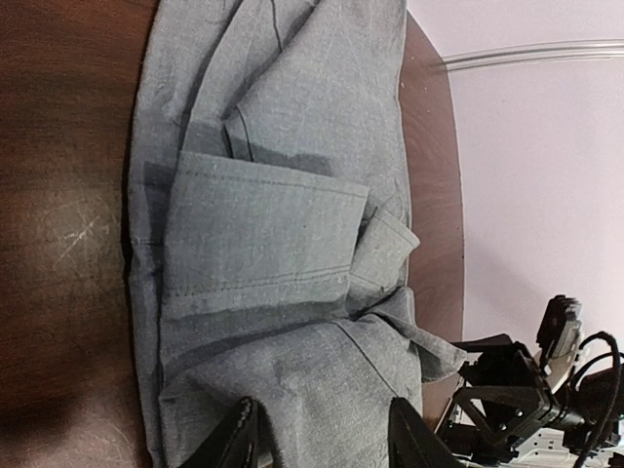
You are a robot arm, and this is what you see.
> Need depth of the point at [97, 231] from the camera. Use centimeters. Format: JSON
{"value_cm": 9.4}
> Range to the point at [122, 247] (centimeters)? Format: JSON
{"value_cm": 10.2}
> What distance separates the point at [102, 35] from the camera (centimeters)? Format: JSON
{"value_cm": 8.6}
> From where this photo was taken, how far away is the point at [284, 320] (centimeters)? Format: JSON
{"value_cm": 15.6}
